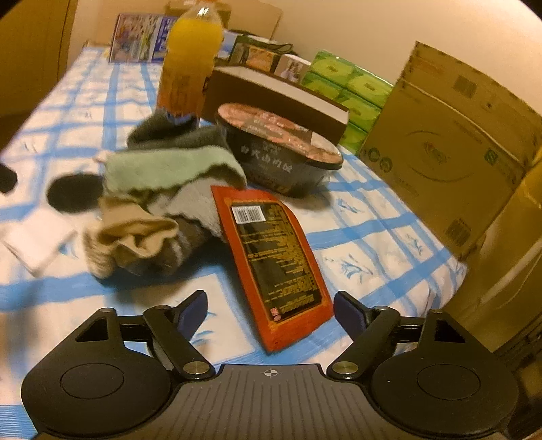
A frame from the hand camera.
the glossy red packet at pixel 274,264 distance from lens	0.246 meters
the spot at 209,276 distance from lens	0.246 meters
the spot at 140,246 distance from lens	0.171 meters
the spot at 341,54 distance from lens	1.173 meters
